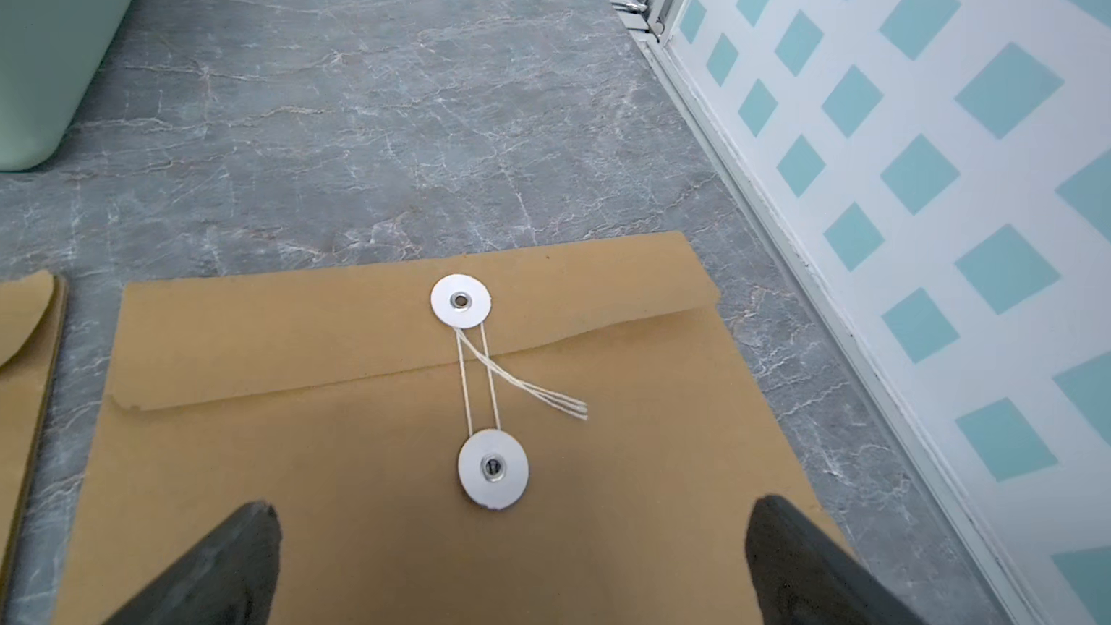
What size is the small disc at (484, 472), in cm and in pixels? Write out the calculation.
Real size ≈ 2.4 cm
Edges: (462, 484), (524, 453)
Apparent size = sqrt((524 - 462)^2 + (484 - 453)^2) = 69 px
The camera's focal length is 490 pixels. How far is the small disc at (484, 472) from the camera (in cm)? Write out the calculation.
Distance = focal length * real size / apparent size = 490 * 2.4 / 69 = 17.0 cm
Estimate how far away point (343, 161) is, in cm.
24.2
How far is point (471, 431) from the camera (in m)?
0.17
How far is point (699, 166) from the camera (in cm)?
30.3
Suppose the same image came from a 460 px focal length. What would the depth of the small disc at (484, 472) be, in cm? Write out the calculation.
Distance = focal length * real size / apparent size = 460 * 2.4 / 69 = 16.0 cm
